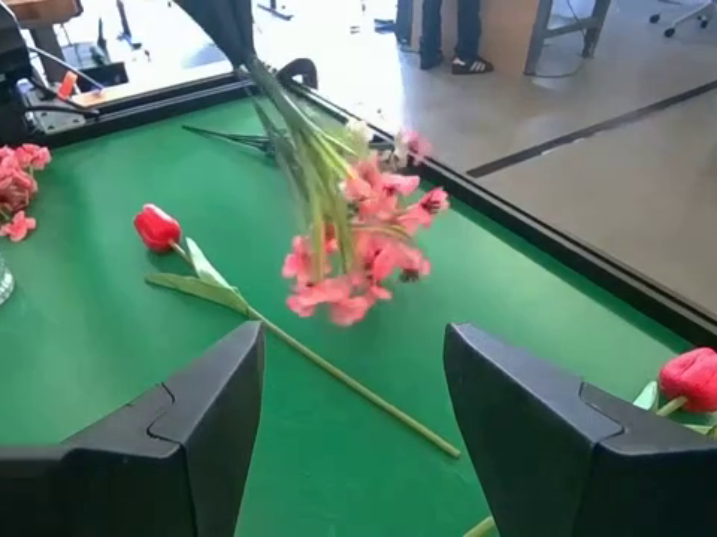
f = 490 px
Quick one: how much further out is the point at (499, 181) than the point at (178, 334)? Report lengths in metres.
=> 1.8 meters
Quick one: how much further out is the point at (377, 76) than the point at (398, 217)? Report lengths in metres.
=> 3.0 meters
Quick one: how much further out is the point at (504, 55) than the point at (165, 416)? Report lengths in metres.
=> 3.3 meters
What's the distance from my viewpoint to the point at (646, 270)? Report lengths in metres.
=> 1.7 meters
